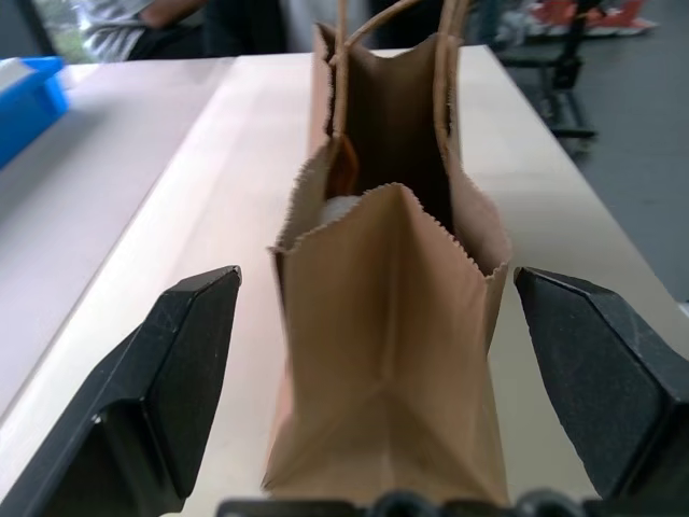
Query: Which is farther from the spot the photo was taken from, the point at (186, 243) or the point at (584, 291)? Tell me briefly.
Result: Probably the point at (186, 243).
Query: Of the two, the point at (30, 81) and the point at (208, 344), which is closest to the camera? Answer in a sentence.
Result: That's the point at (208, 344).
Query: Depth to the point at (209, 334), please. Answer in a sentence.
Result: It's about 8.1 centimetres away.
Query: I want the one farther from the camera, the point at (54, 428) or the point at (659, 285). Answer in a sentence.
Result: The point at (659, 285) is the more distant one.
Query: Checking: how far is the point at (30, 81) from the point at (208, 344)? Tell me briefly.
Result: 50.2 centimetres
